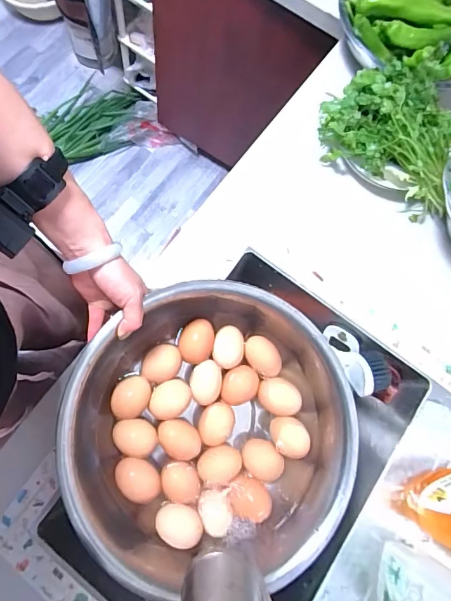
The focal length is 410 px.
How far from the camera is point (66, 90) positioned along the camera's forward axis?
4.664ft

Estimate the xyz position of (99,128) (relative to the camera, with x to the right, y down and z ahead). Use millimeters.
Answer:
(-441, -605, 1321)

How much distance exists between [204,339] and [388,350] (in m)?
0.26

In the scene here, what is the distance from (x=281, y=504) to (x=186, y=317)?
250mm

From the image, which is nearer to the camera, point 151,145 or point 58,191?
point 58,191

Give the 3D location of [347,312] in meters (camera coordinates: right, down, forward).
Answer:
(0.167, 0.012, 0.595)

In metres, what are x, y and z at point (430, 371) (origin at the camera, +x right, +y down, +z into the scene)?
(0.270, 0.091, 0.593)

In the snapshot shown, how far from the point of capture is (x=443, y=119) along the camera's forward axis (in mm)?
582

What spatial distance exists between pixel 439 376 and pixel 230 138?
0.96m

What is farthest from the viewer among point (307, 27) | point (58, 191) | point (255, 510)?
point (307, 27)

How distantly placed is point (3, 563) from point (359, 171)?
70.1 centimetres

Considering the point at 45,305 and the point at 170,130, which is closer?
the point at 45,305

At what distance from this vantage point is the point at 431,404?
589mm

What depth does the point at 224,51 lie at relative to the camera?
0.94 metres

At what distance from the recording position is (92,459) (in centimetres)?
52.7

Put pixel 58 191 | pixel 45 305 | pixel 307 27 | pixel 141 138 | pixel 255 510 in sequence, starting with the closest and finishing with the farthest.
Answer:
pixel 58 191 → pixel 45 305 → pixel 255 510 → pixel 307 27 → pixel 141 138

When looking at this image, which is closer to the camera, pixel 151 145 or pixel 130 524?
pixel 130 524

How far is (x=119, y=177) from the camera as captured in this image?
1.39 m

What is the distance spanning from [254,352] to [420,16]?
0.56 metres

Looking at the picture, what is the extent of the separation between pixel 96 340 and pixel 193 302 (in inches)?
5.82

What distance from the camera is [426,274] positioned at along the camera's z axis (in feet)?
2.14

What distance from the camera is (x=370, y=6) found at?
605 millimetres

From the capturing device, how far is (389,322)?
0.60m
